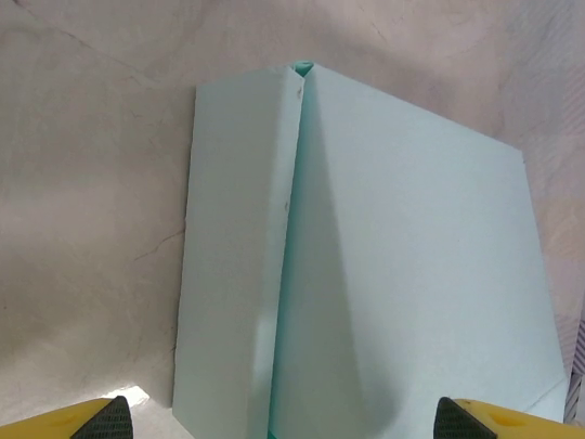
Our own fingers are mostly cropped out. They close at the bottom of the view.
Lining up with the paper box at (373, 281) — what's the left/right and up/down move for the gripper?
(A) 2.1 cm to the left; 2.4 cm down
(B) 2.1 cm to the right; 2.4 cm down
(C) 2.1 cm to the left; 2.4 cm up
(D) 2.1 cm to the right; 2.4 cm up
(D)
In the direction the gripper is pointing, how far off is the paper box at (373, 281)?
2.1 cm.
